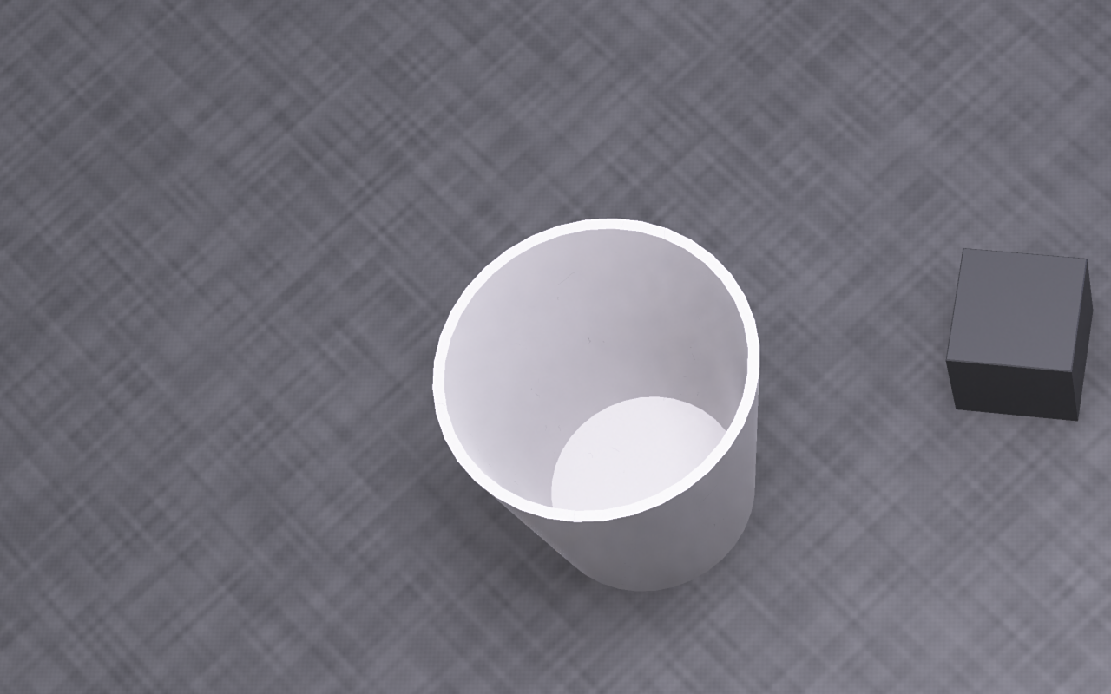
Report the depth value at the spot at pixel (216, 436).
(A) 186.9 centimetres
(B) 100.3 centimetres
(C) 53.8 centimetres
(D) 348.5 centimetres
=> B
I need to know if the cube near (1020, 334) is closer than 62 centimetres to the camera.
(A) No
(B) Yes
=> A
Guess how far the cup near (608, 398) is from the lens.
(A) 45.2 centimetres
(B) 66.3 centimetres
(C) 97.5 centimetres
(D) 30.7 centimetres
=> C
